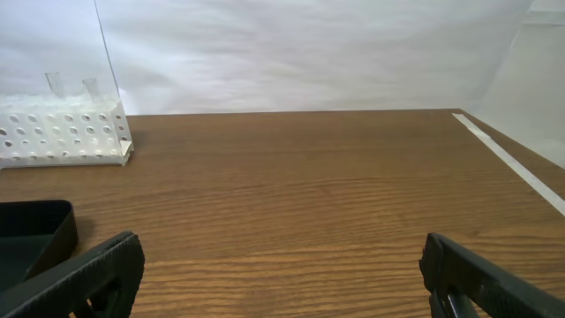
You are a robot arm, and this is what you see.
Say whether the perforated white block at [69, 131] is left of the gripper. yes
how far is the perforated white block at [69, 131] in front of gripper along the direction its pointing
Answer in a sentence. The along-axis distance from the fingertips to the perforated white block at [69, 131] works out to 11 in.
